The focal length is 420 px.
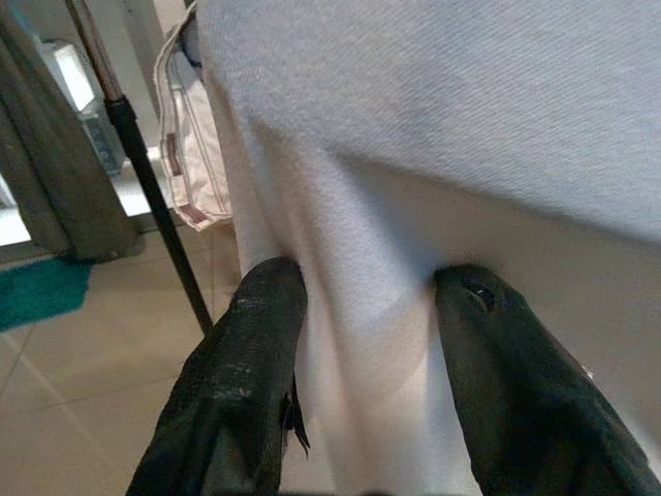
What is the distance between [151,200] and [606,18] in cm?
61.1

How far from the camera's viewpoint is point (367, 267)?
0.284ft

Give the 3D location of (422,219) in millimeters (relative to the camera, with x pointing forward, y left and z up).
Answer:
(81, -17, 6)

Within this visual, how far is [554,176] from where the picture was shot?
6.6cm

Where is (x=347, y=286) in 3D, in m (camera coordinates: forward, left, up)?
(0.090, -0.003, -0.008)

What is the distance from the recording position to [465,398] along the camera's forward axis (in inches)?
3.00

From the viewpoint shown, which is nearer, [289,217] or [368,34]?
[368,34]

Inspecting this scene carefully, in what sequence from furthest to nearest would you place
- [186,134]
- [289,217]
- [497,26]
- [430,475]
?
[186,134]
[430,475]
[289,217]
[497,26]

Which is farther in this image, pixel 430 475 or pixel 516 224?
pixel 430 475

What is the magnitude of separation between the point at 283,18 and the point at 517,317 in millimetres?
61

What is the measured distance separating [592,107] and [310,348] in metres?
0.078

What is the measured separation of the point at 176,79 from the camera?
0.578 metres

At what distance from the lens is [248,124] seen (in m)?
0.074

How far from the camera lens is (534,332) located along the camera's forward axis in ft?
0.220

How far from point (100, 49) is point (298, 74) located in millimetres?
534

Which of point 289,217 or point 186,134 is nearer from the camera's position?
point 289,217

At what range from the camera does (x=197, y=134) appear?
607mm

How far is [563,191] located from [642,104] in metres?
0.017

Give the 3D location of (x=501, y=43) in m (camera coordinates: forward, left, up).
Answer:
(0.061, -0.024, 0.030)

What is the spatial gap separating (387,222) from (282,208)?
2.2 centimetres

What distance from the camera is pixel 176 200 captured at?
588 mm

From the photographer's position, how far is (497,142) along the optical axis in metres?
0.065

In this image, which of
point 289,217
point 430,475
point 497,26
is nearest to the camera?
point 497,26
